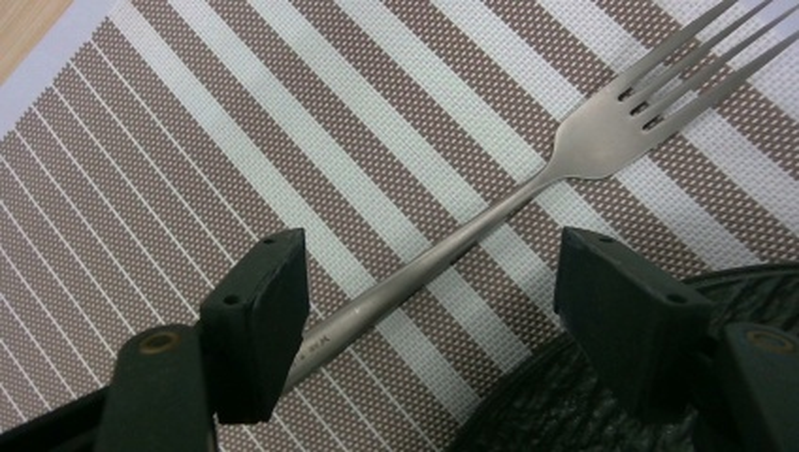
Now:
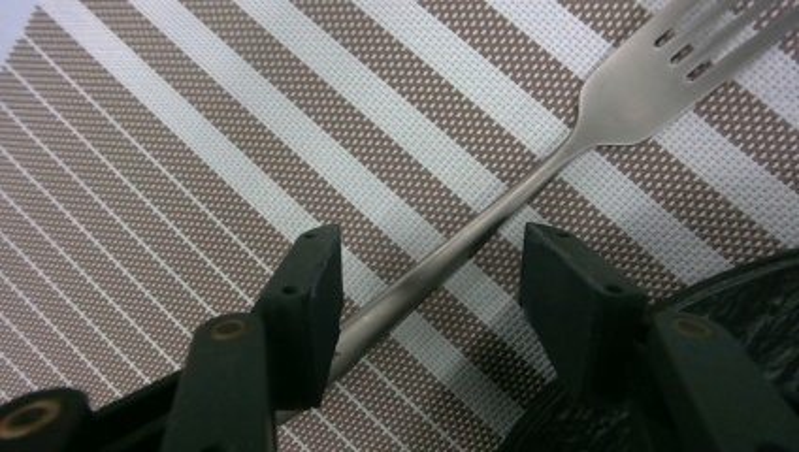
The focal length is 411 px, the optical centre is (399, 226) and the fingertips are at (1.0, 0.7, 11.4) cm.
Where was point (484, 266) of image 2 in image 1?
[465, 273]
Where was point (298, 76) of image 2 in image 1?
[316, 91]
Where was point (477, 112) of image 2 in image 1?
[469, 140]
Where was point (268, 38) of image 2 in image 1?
[293, 55]
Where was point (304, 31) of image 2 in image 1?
[323, 52]
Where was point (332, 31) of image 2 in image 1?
[347, 55]
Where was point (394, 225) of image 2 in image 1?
[389, 230]
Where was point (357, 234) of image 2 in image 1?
[355, 235]
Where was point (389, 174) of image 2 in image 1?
[389, 185]
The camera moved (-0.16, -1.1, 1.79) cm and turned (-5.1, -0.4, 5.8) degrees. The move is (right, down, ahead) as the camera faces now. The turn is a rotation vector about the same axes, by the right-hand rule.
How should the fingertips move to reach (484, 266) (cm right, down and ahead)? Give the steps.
In image 1: (465, 273)
Lens distortion: small
With the camera's turn undone = (465, 273) rotated by (5.1, 0.4, -5.8) degrees = (470, 229)
Parallax in y = 229 − 266 = -37 px
Pixels from centre = 229 − 226 = 3 px
Depth = (focal length × move down − pixels from centre × move ahead) ÷ parallax = (411 × (-1.1) − 3 × 1.79) ÷ (-37) = (-452.1 − 5.37) ÷ (-37) = -457.47 ÷ (-37) = 12.4 cm
Right of the camera = (x − centre x) × depth ÷ focal length = (484 − 399) × 12.4 ÷ 411 = 2.6 cm
Down from the camera = (y − centre y) × depth ÷ focal length = (266 − 226) × 12.4 ÷ 411 = 1.2 cm
From the fingertips = (right, down, depth) − fingertips = (2.6, 1.2, 12.4) − (1.0, 0.7, 11.4) = (1.6, 0.5, 1.0) cm
If I closed now, would that point be between the fingertips? maybe
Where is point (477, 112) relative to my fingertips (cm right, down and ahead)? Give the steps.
In image 1: (469, 140)
Lens distortion: small
With the camera's turn undone = (469, 140) rotated by (5.1, 0.4, -5.8) degrees = (462, 94)
Parallax in y = 94 − 112 = -18 px
Pixels from centre = 94 − 226 = -132 px
Depth = (focal length × move down − pixels from centre × move ahead) ÷ parallax = (411 × (-1.1) − (-132) × 1.79) ÷ (-18) = (-452.1 − (-236.28)) ÷ (-18) = -215.82 ÷ (-18) = 12.0 cm
Right of the camera = (x − centre x) × depth ÷ focal length = (477 − 399) × 12.0 ÷ 411 = 2.3 cm
Down from the camera = (y − centre y) × depth ÷ focal length = (112 − 226) × 12.0 ÷ 411 = -3.3 cm
From the fingertips = (right, down, depth) − fingertips = (2.3, -3.3, 12.0) − (1.0, 0.7, 11.4) = (1.3, -4.0, 0.6) cm
If I closed now, would that point be between the fingertips? no
